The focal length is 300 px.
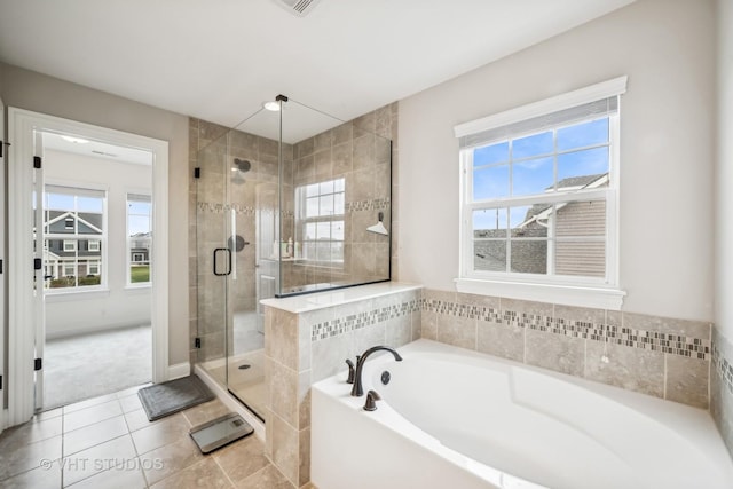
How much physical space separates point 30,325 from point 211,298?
1132 mm

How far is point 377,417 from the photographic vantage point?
1.29 m

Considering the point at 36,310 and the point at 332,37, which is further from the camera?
the point at 36,310

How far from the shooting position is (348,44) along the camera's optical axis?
1825 mm

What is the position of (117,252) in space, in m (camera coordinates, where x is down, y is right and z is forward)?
(0.12, -3.69, 4.43)

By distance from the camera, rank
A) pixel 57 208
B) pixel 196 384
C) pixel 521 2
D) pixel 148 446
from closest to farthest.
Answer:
pixel 521 2 → pixel 148 446 → pixel 196 384 → pixel 57 208

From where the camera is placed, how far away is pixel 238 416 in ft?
7.07

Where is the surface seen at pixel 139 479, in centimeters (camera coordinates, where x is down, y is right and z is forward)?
(125, -121, 159)

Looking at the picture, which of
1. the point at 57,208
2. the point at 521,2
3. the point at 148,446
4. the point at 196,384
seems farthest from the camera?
the point at 57,208

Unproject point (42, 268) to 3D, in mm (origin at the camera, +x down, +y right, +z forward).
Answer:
(178, -2399, 2217)

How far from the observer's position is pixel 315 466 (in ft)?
5.16

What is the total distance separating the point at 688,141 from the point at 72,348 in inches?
220

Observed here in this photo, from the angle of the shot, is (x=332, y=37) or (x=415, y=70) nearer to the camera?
(x=332, y=37)

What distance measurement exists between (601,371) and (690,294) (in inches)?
21.6

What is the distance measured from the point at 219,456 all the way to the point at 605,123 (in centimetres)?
292

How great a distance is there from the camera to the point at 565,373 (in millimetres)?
1702

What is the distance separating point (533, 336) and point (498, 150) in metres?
1.24

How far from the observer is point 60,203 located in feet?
13.5

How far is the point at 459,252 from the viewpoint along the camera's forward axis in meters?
2.17

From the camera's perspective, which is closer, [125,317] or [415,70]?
[415,70]

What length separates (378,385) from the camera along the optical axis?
1717mm

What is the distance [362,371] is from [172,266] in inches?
82.9

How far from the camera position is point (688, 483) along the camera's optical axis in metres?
1.07
